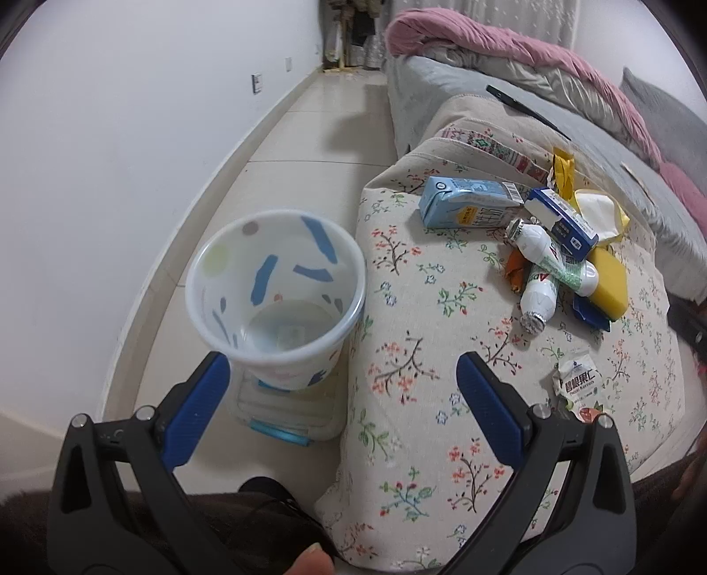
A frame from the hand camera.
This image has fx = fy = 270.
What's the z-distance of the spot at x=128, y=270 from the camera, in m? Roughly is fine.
0.44

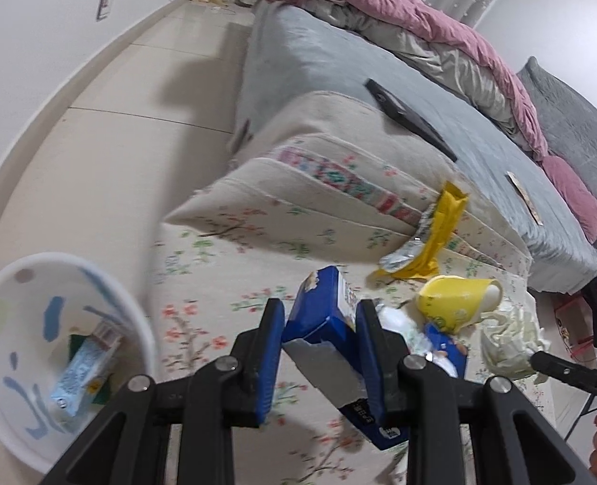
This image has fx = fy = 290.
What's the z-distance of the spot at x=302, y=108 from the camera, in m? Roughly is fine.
0.27

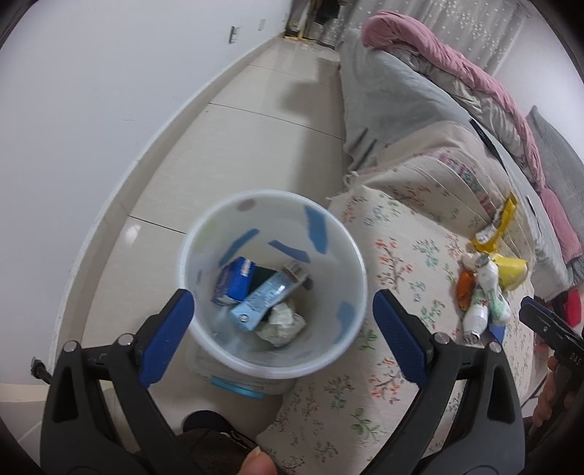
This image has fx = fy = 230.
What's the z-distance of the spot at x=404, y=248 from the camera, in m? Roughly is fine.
0.23

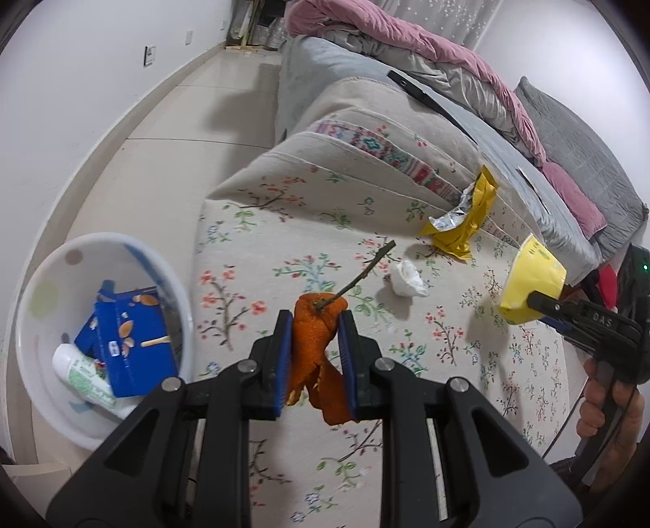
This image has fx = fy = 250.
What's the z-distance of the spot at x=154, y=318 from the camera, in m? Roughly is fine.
0.19

